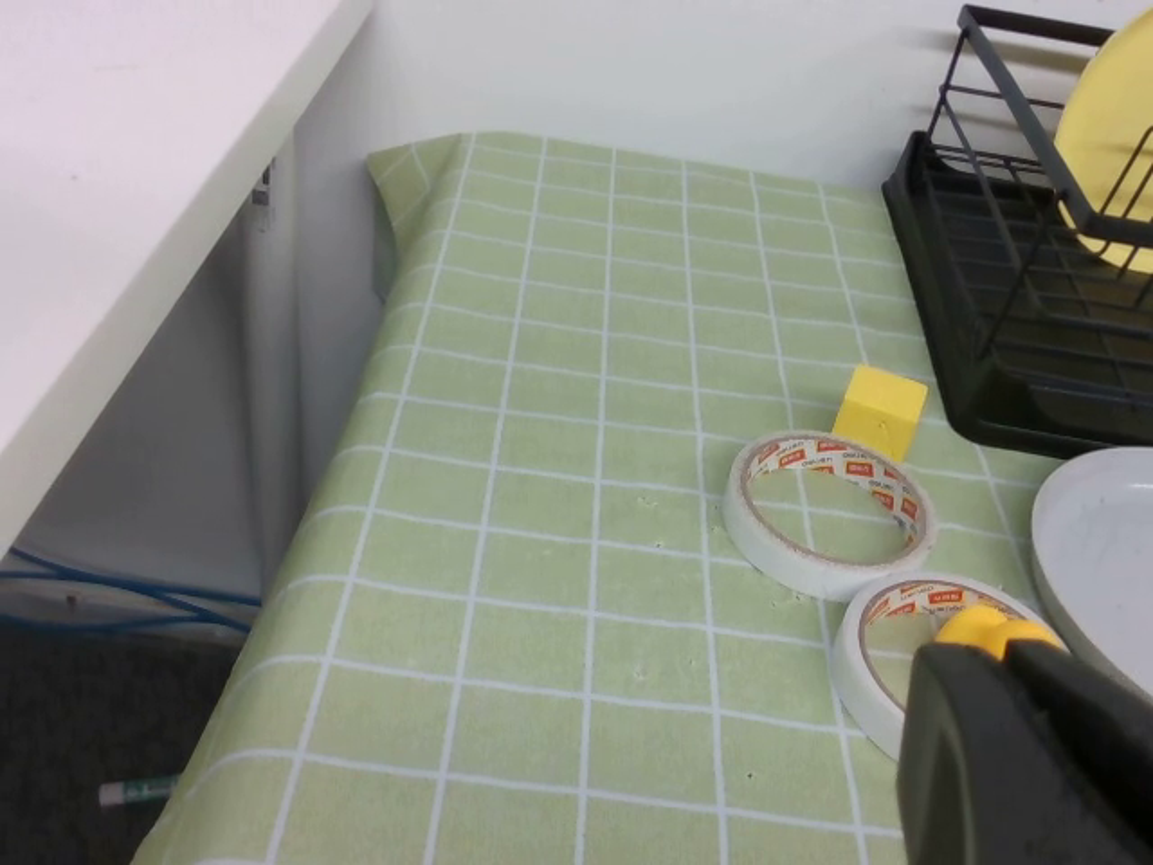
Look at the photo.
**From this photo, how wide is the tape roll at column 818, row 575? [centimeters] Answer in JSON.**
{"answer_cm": 9.0}

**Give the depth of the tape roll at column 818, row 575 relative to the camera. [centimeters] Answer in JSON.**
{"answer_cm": 45.7}

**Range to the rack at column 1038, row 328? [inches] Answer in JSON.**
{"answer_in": 24.1}

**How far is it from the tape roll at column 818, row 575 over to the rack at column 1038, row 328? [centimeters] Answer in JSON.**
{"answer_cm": 25.2}

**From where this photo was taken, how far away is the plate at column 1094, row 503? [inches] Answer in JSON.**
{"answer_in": 21.2}

